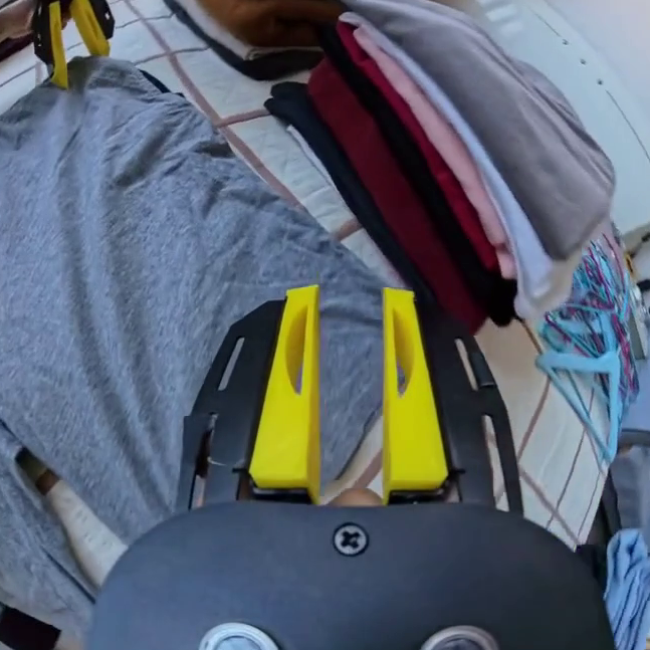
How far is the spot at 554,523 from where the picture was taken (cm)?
29.9 cm
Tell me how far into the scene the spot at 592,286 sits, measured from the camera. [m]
0.411 m
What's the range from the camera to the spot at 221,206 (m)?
0.222 m
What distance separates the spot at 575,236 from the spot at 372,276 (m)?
0.179 m
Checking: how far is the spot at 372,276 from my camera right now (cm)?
26.8 cm
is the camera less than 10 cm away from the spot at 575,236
no
